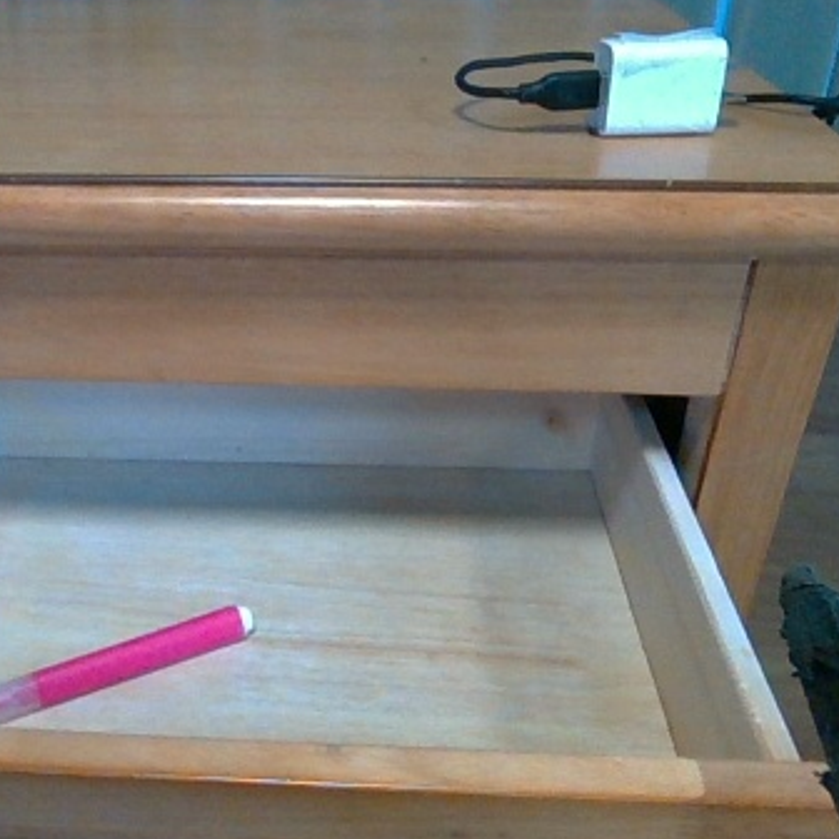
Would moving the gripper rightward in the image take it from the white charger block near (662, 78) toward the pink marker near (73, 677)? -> no
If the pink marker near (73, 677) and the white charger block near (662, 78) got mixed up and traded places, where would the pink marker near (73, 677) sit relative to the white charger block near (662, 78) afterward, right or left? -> right
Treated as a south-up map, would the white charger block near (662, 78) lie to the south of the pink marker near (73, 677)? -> yes
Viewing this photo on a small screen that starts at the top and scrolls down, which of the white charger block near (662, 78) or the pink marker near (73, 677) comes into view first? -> the white charger block
